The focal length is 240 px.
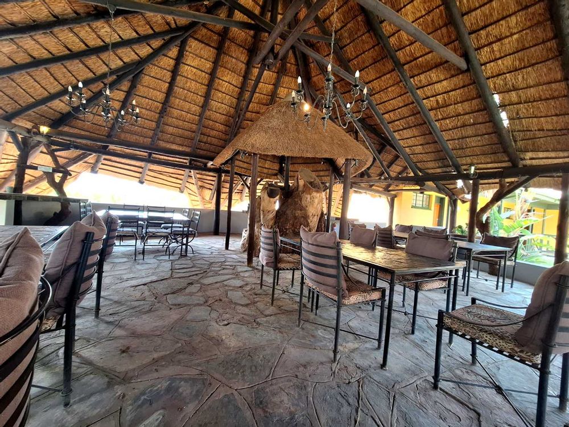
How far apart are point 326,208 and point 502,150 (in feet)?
14.8

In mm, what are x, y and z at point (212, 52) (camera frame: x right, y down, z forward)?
(-1844, -4118, 6133)

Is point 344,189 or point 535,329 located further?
point 344,189

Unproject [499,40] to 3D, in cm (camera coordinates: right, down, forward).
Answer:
(375, -300, 416)

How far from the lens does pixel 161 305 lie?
291cm

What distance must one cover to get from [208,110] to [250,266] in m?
5.39

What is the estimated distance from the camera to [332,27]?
5543 millimetres

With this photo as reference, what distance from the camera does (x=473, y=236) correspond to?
6.68 metres

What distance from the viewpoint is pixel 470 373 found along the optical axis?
1969 mm

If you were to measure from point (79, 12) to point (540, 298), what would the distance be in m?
6.86

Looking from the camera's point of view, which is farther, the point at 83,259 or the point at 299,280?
the point at 299,280

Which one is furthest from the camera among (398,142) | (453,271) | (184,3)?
(398,142)

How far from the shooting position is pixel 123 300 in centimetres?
296

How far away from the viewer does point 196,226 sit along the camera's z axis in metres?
5.86

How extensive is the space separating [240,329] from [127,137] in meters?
7.88

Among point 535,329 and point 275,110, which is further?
point 275,110

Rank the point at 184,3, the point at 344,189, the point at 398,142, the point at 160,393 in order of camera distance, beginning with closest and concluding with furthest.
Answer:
the point at 160,393 < the point at 184,3 < the point at 344,189 < the point at 398,142

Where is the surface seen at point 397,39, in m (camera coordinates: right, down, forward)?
(2.35, -3.62, 4.99)

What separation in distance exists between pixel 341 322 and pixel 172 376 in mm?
1792

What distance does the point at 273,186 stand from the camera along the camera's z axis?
598cm

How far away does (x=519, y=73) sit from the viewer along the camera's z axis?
438 cm

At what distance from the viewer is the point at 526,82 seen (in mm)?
4445

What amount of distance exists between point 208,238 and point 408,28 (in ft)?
25.2
